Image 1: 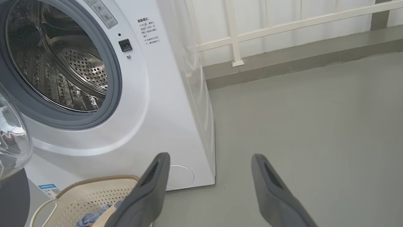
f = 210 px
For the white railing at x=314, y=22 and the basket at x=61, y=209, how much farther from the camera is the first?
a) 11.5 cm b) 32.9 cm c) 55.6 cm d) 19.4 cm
c
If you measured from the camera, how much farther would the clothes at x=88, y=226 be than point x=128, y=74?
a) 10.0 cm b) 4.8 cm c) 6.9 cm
a
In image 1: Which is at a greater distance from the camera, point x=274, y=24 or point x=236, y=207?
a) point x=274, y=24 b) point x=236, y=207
a
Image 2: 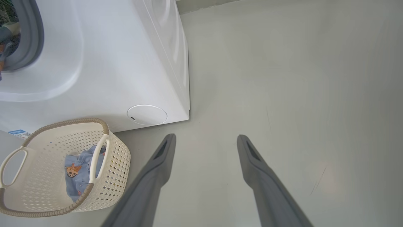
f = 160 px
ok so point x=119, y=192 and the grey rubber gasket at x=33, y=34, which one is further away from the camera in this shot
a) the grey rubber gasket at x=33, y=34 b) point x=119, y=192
b
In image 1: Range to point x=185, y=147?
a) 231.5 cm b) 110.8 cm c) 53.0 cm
c
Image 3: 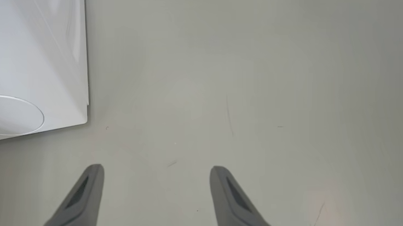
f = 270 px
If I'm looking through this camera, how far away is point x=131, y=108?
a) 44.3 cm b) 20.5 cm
a
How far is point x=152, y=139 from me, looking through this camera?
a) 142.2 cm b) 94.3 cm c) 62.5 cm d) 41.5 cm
d
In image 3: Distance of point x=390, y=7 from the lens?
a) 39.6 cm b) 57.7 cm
b
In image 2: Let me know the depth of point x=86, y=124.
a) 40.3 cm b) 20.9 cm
a
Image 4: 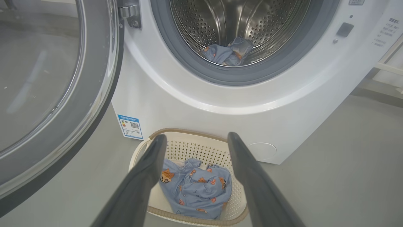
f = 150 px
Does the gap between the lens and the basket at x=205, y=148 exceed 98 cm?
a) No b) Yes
a
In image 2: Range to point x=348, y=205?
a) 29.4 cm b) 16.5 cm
a
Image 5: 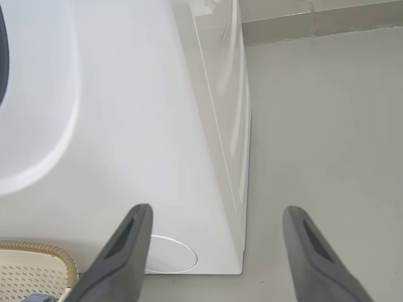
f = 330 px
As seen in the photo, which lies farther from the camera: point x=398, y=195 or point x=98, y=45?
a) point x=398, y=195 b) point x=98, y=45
a
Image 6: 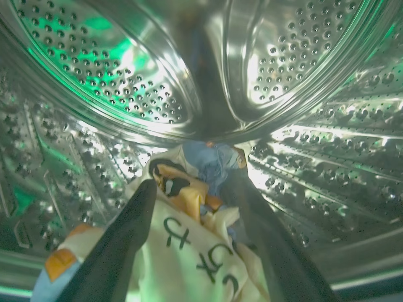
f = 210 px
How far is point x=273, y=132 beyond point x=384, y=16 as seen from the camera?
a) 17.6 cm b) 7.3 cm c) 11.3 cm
c
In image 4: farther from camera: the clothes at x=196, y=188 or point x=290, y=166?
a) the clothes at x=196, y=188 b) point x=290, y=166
b
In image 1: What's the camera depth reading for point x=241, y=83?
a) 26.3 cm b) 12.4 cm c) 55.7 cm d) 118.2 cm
d
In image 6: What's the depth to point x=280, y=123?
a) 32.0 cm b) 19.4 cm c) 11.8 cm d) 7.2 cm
a
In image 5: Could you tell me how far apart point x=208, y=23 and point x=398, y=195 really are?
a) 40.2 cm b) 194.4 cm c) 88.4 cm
a
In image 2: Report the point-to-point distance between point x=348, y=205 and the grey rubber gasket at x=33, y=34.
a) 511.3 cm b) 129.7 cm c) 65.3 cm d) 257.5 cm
c
